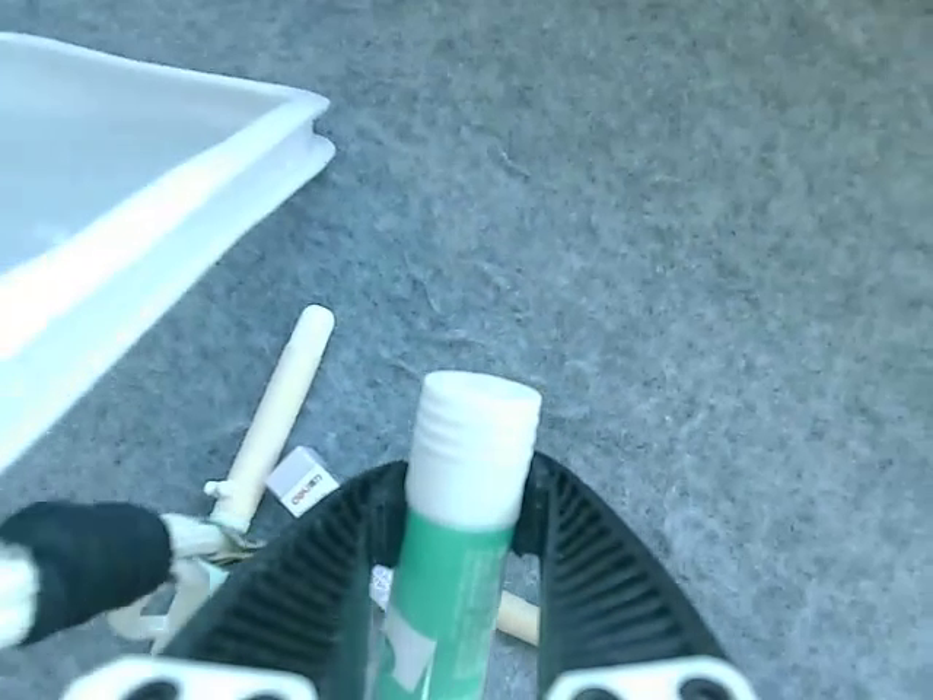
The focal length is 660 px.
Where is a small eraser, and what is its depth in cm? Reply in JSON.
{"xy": [299, 481], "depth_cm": 20.1}
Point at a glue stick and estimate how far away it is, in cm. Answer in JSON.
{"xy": [477, 419], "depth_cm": 11.0}
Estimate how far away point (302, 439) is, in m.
0.217
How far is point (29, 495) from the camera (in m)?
0.215
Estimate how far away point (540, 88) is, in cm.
24.1
